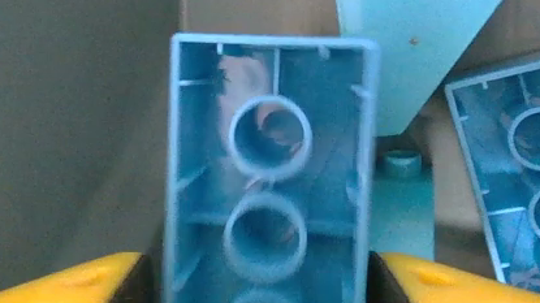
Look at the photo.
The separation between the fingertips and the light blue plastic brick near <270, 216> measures 0.5 in.
